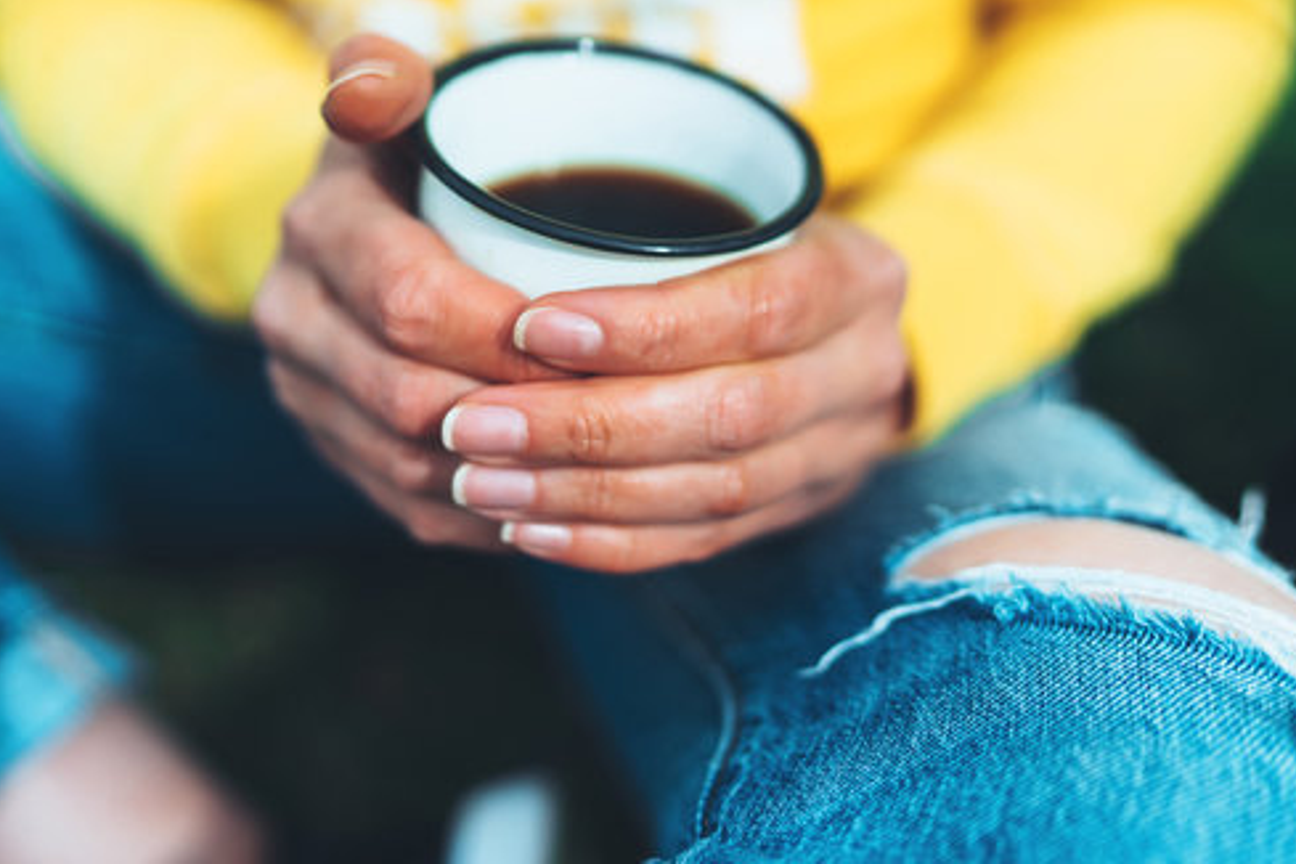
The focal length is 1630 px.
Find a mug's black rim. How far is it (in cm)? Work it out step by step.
Position in the image: (597, 234)
Endpoints: (417, 123), (820, 197)
Span in pixels = √((820 - 417)² + (197 - 123)²) = 410 px
Real span ≈ 8.1 cm
Depth = focal length · real span / span in pixels = 1630 · 8.1 / 410 = 32.2 cm
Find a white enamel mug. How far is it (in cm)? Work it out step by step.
Position in the image: (602, 133)
Endpoints: (417, 149), (820, 165)
Span in pixels = √((820 - 417)² + (165 - 149)²) = 403 px
Real span ≈ 8.6 cm
Depth = focal length · real span / span in pixels = 1630 · 8.6 / 403 = 34.8 cm
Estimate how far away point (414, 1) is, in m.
0.458
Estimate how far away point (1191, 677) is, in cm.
32.0
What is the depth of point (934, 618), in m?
0.354
